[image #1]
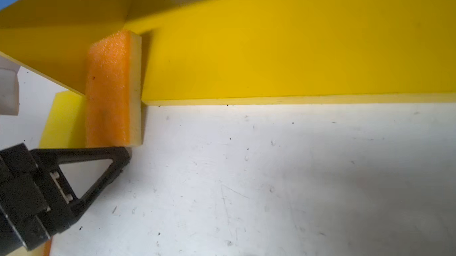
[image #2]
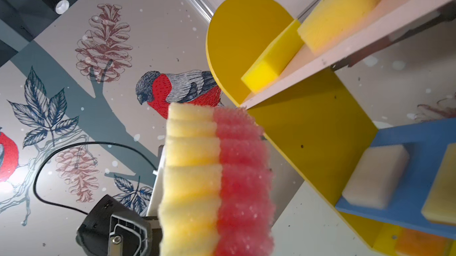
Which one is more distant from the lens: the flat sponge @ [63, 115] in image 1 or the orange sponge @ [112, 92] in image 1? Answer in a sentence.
The flat sponge is the more distant one.
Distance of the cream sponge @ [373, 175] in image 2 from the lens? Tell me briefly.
Roughly 38.6 cm from the viewpoint.
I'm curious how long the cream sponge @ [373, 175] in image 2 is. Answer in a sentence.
I'd guess 11.7 cm.
